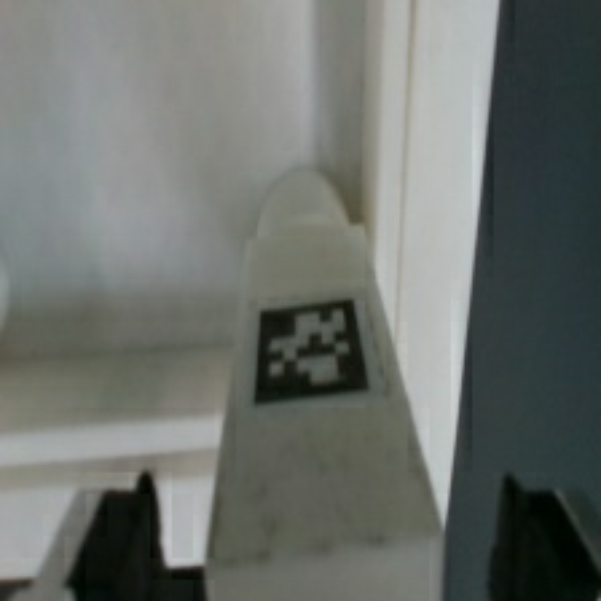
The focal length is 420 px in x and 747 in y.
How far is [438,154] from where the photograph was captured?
11.5 cm

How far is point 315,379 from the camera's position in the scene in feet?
0.253

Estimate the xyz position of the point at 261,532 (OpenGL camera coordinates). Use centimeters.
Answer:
(-0.6, -1.9, -5.9)

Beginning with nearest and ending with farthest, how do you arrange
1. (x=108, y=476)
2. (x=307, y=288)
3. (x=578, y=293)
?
(x=307, y=288), (x=108, y=476), (x=578, y=293)

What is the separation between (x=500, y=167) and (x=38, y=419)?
0.159 m

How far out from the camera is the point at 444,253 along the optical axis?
12.2 cm

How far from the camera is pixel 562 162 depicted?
148 millimetres

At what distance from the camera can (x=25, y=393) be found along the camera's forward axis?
5.57 inches

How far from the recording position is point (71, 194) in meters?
0.139

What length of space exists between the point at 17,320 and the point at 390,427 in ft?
0.459

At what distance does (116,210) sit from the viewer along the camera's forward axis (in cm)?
14.2

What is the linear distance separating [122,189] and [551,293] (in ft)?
0.509

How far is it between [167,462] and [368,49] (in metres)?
0.095

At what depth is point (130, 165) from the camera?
0.138 meters

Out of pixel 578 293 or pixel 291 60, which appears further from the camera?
pixel 578 293

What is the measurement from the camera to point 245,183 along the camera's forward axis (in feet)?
0.465

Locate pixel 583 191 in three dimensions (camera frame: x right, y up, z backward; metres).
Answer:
(0.099, 0.021, -0.151)

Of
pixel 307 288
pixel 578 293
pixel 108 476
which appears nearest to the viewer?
pixel 307 288

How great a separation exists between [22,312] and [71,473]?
0.041m

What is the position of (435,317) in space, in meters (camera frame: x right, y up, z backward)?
(0.039, -0.004, -0.127)

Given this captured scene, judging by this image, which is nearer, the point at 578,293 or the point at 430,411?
the point at 430,411

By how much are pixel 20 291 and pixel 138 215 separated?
4.4 cm

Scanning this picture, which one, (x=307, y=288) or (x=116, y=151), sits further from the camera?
(x=116, y=151)
